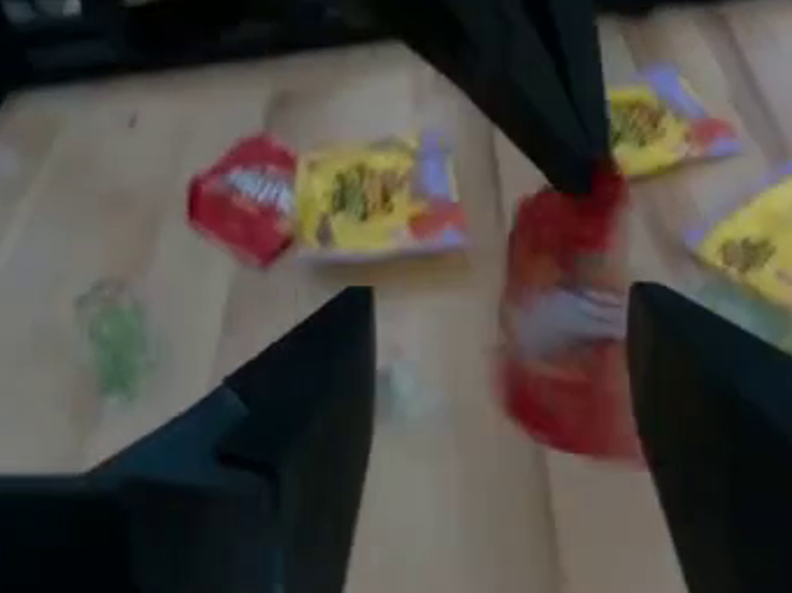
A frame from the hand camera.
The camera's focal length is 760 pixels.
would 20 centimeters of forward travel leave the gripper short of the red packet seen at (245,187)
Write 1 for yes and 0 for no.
1
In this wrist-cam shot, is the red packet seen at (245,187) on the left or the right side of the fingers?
left
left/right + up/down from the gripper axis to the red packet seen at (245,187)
10.3 centimeters to the left and 8.7 centimeters down
